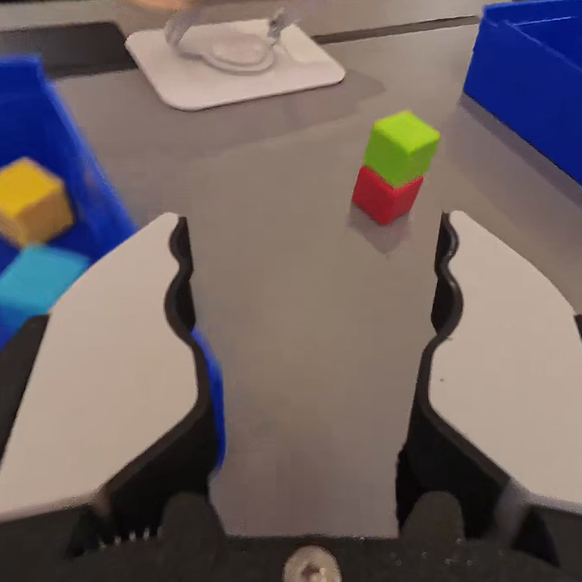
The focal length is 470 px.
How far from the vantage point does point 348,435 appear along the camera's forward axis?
0.299 metres

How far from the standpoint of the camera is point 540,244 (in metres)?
0.421

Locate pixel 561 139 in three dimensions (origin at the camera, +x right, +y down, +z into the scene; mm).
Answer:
(292, -164, 475)

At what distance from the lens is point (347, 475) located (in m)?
0.285

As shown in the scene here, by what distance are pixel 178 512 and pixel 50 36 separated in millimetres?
624

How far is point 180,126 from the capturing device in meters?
0.462

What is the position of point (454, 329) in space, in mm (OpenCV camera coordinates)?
(30, 6, 85)

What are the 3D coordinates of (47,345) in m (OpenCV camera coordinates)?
(-0.041, 0.009, 0.086)

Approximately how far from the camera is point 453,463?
6.9cm

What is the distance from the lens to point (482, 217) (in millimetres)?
433

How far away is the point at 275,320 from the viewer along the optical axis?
1.123ft

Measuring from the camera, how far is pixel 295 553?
0.054 meters

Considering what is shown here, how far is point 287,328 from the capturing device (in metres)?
0.339
